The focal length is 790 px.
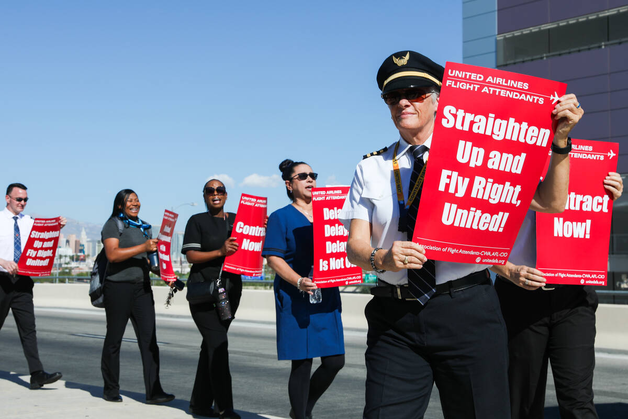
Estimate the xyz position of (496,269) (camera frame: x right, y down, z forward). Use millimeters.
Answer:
(1022, 335, 4418)

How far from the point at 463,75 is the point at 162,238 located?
5.17 m

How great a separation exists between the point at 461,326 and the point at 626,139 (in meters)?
38.3

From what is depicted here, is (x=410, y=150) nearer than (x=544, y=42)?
Yes

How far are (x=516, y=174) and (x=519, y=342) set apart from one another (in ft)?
5.63

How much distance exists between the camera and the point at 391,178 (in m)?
3.40

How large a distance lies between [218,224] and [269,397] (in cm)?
214

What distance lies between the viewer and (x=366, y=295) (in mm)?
16453

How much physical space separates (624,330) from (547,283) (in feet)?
28.4

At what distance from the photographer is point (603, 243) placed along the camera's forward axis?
4680mm

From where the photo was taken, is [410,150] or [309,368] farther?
[309,368]

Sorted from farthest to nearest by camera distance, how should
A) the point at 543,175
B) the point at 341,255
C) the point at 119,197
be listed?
the point at 119,197 → the point at 341,255 → the point at 543,175

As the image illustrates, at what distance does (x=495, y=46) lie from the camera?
43750 mm

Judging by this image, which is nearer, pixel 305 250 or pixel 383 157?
pixel 383 157

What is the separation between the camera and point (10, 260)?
27.5ft

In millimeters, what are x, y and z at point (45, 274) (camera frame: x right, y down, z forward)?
(-2902, 704, 8539)

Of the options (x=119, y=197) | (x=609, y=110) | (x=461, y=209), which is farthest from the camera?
(x=609, y=110)

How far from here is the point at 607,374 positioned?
985cm

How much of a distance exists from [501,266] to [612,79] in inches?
1466

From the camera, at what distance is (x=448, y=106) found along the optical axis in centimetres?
311

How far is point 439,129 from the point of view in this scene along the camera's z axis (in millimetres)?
3094

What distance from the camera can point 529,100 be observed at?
3.17 meters

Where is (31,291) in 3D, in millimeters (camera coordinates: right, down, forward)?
(-3052, 891, 8547)
